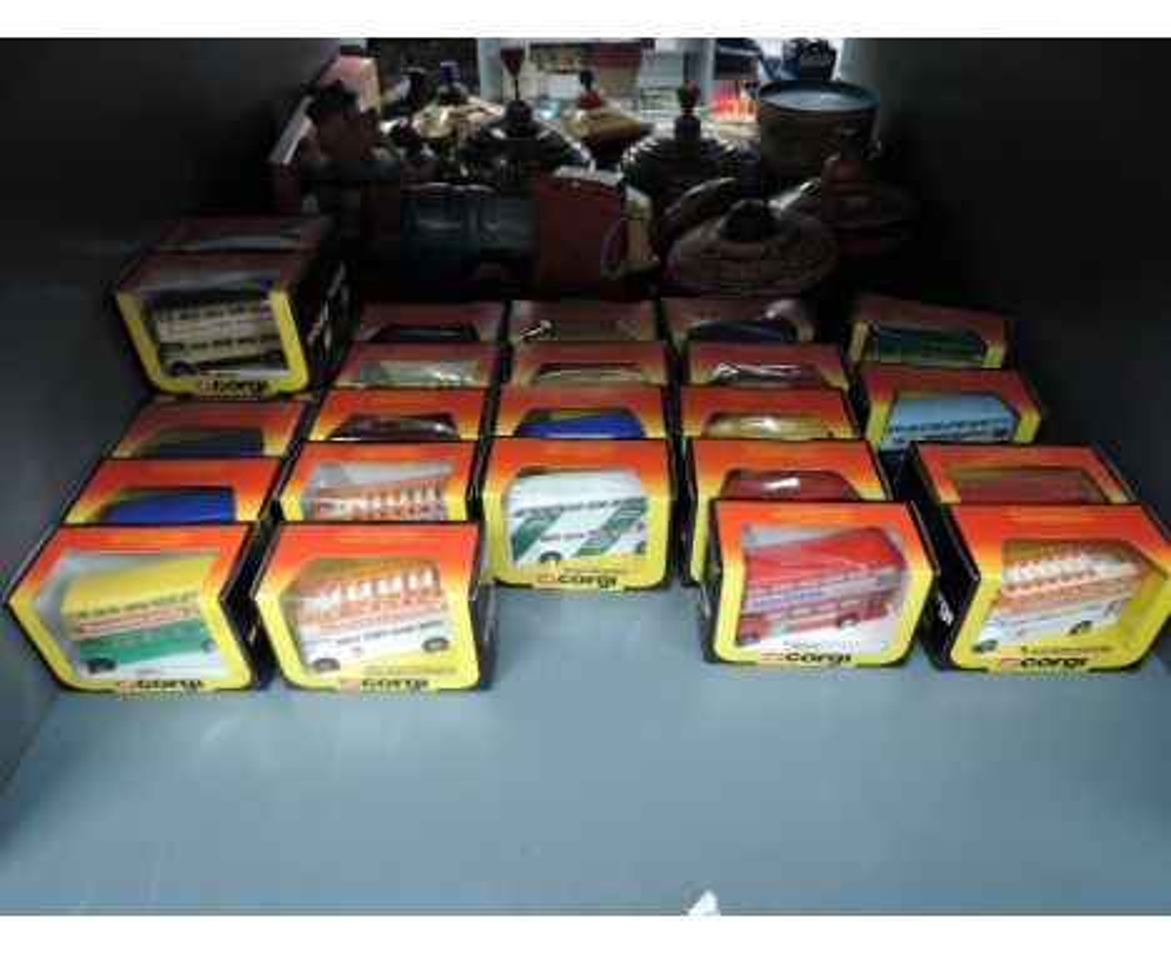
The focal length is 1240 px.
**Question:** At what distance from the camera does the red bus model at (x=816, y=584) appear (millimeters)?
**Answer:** 794

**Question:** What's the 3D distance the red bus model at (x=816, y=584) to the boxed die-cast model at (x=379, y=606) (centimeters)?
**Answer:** 27.9

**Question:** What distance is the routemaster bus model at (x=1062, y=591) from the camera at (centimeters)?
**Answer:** 79.0

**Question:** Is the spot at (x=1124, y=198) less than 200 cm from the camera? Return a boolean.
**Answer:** true

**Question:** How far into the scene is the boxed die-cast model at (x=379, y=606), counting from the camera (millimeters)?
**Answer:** 781

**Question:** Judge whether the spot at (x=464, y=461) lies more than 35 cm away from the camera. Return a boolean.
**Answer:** true

